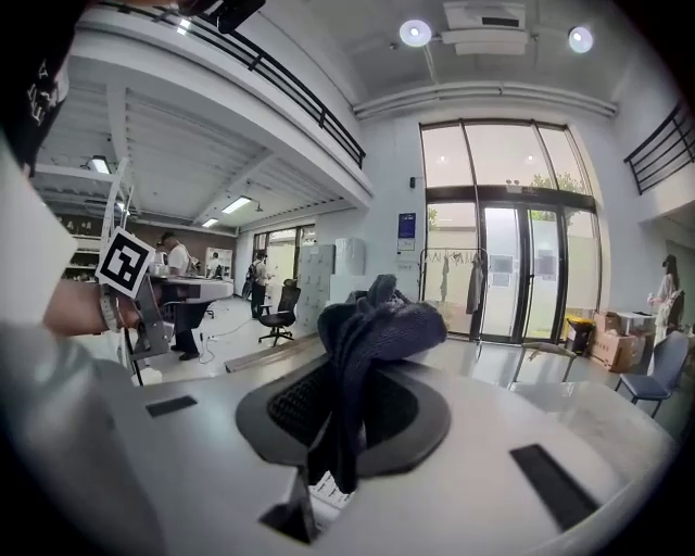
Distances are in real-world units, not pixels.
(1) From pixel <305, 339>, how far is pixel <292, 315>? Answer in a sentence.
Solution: The distance separating pixel <305, 339> and pixel <292, 315> is roughly 0.455m.
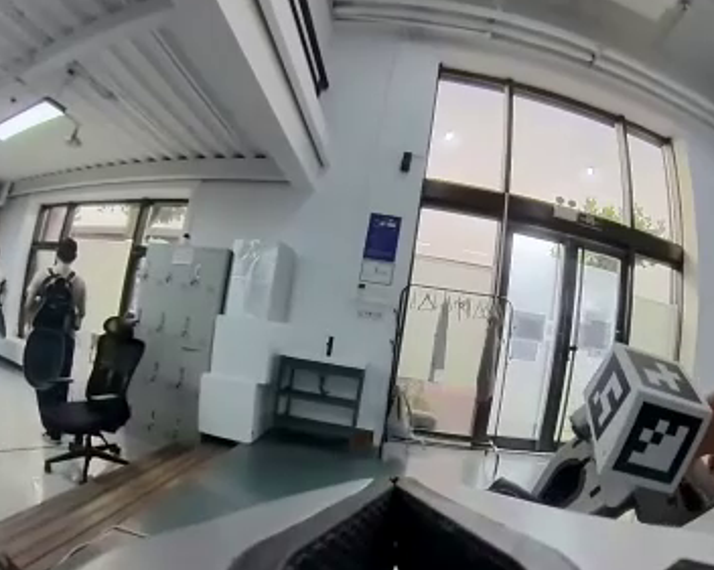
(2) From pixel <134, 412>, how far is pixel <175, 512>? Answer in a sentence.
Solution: The distance separating pixel <134, 412> and pixel <175, 512> is roughly 1.593m.
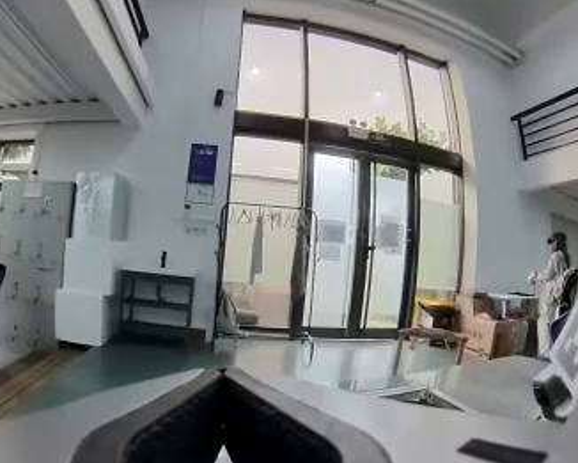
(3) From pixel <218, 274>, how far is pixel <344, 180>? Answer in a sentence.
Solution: The distance separating pixel <218, 274> and pixel <344, 180> is roughly 1.874m.
